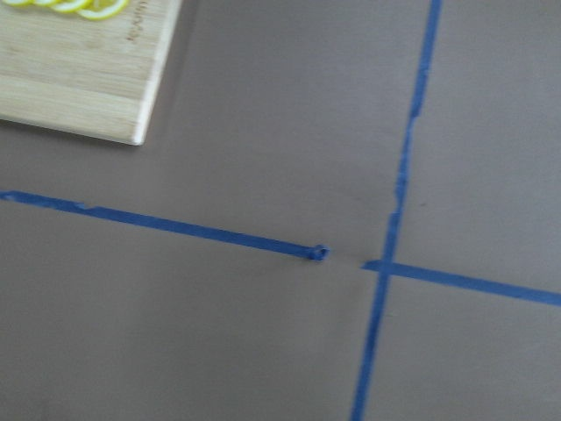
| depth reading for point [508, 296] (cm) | 33.5 |
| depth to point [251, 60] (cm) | 36.7 |
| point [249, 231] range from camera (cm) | 34.9 |
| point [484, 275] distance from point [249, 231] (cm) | 20.0 |
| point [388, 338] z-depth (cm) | 33.5 |
